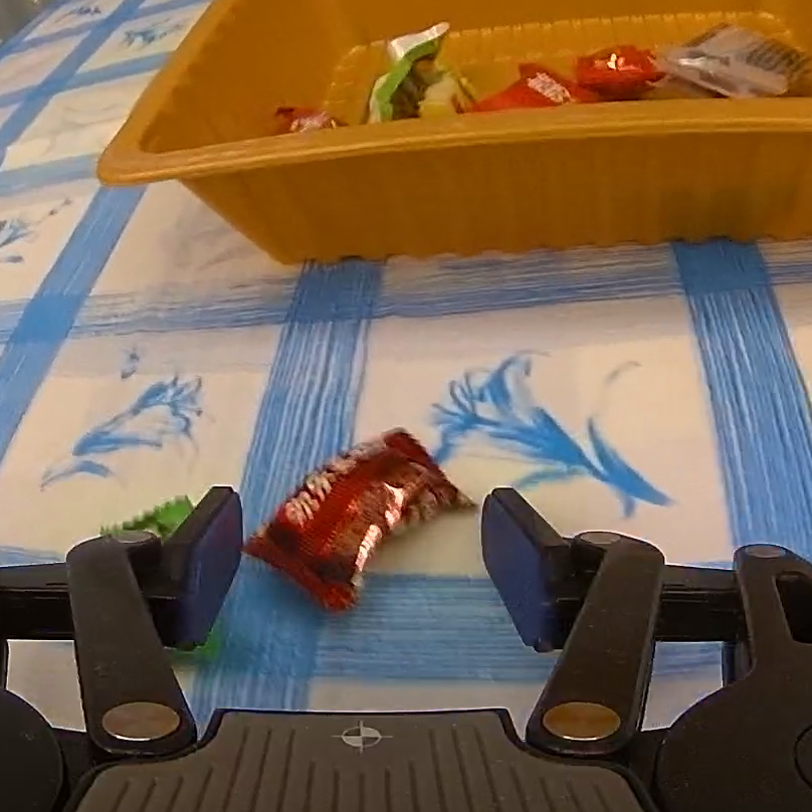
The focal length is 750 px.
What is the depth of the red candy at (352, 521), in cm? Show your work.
Real size ≈ 4.4 cm
Endpoints: (286, 578), (430, 455)
Apparent size = √((430 − 286)² + (578 − 455)²) = 189 px
Distance from the camera = focal length × real size / apparent size = 750 × 4.4 / 189 = 17.5 cm
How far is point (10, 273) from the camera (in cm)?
30.2
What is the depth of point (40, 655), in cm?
16.0
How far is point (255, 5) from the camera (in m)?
0.29
